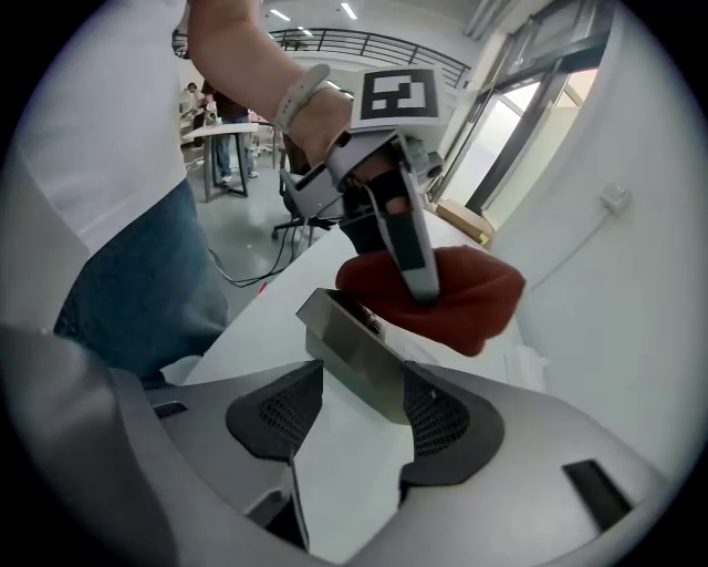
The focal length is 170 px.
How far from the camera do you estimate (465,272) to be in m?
0.12

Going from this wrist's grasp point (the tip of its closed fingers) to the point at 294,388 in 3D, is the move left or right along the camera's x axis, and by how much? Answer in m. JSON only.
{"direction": "left", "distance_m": 0.023}

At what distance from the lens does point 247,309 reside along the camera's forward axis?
20.1cm

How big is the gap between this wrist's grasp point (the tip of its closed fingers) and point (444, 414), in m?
0.07

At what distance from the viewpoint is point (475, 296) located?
0.11 metres

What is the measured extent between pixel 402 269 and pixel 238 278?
3.958 ft

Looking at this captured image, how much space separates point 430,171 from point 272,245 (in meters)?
1.37

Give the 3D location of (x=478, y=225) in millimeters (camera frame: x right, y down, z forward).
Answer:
(574, -267, 689)

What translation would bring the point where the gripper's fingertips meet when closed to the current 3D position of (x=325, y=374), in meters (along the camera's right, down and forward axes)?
(-0.034, 0.061, 0.079)

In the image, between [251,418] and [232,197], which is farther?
[232,197]

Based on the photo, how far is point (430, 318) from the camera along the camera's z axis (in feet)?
0.41

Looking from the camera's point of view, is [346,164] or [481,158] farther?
[481,158]

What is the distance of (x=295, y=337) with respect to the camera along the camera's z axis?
20.3 cm

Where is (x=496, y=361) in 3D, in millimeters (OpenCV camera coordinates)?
(294, 175, 281)

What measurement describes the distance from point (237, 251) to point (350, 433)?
1.37m

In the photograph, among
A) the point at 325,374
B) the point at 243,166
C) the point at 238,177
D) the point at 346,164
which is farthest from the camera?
the point at 238,177

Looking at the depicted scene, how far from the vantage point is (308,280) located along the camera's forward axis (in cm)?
26.4

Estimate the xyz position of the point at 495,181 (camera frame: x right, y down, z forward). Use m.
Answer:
(1.217, -0.895, 1.128)

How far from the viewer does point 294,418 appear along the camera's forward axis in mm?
65

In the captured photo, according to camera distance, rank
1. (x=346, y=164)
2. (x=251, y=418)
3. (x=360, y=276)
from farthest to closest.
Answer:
(x=360, y=276)
(x=346, y=164)
(x=251, y=418)

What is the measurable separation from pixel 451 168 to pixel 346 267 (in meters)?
3.29

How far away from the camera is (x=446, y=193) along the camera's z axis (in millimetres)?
2572

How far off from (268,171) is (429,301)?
288.9cm

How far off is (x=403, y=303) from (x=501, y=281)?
8.0 cm

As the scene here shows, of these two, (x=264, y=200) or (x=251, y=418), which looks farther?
(x=264, y=200)

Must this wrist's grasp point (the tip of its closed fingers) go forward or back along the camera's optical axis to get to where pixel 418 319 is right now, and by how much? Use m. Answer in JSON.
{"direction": "forward", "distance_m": 0.024}

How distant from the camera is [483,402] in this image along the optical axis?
0.148 ft
